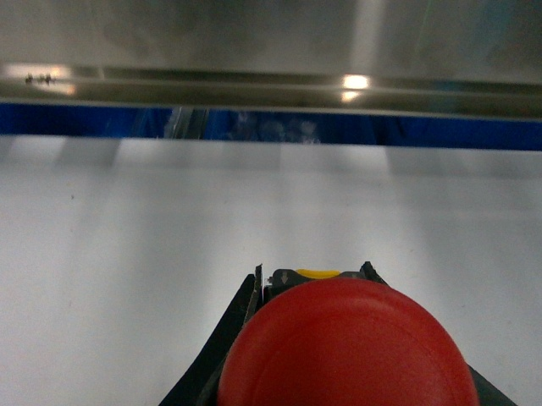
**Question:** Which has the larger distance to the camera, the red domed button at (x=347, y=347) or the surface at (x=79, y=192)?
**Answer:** The surface at (x=79, y=192).

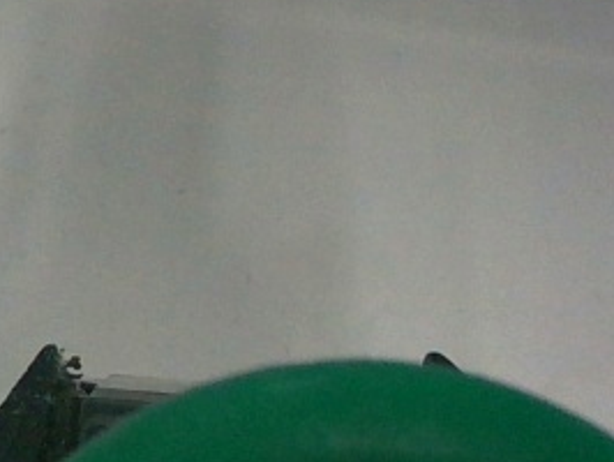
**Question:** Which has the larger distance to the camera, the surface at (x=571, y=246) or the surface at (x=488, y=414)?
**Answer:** The surface at (x=571, y=246).

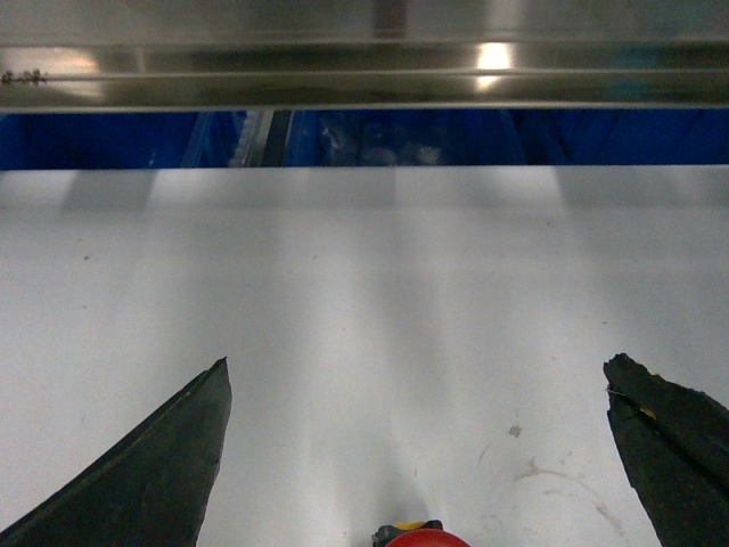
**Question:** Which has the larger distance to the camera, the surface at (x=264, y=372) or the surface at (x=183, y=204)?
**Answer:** The surface at (x=183, y=204).

